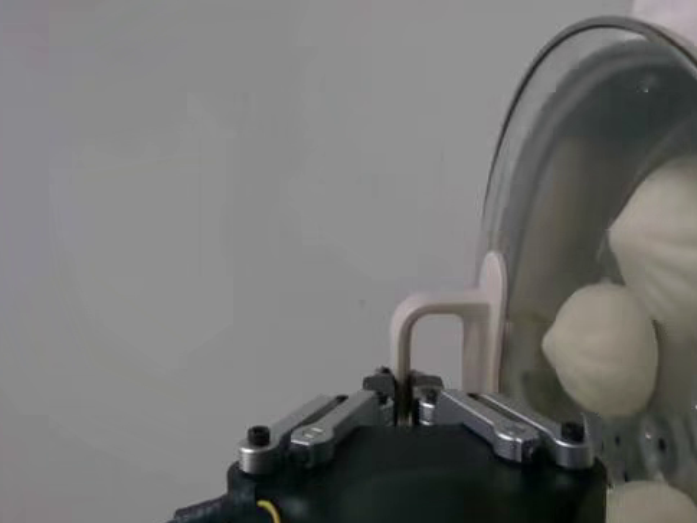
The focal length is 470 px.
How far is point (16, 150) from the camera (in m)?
0.538
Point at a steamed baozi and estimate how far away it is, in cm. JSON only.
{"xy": [599, 337], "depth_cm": 26.2}
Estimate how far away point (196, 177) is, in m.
0.535
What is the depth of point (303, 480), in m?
0.147
